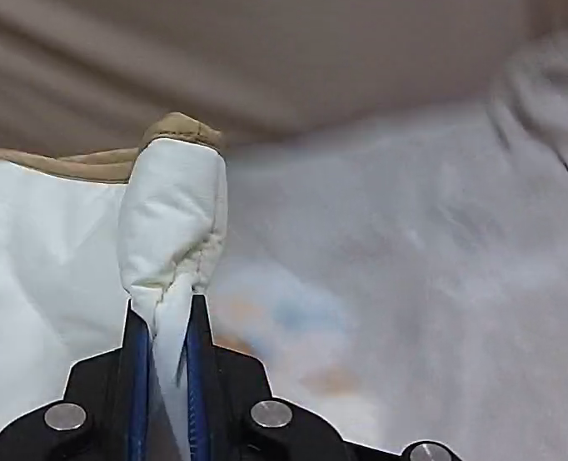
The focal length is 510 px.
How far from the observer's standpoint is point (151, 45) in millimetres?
543

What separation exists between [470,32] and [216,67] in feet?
1.000

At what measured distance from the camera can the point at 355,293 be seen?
15.96 inches

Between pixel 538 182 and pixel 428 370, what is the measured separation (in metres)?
0.219

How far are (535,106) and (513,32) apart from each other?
14.2 cm

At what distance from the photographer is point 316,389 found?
34.1 cm

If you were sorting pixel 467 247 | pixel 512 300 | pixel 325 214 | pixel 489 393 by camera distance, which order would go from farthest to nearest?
pixel 325 214
pixel 467 247
pixel 512 300
pixel 489 393

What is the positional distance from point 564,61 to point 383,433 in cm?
39.1

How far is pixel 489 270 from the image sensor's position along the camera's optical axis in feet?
1.260

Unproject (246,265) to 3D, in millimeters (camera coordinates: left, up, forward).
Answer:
(33, -31, 456)

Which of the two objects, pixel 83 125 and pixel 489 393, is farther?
pixel 83 125

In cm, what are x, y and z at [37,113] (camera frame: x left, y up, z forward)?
(30.6, 14.6, 58.1)

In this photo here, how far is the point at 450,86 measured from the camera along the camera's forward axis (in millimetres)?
588

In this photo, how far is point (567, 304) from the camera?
0.337 meters

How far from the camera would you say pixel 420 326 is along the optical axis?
14.00 inches

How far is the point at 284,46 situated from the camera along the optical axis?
1.824 feet

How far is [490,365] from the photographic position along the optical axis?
0.313 m

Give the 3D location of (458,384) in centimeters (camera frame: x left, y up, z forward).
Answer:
(-11.5, -9.7, 30.8)

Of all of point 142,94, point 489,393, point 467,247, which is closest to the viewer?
point 489,393

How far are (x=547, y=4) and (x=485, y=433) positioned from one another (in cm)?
46.2

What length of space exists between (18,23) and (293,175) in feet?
1.191

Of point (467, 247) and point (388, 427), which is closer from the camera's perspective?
point (388, 427)

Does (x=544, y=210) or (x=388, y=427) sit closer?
(x=388, y=427)
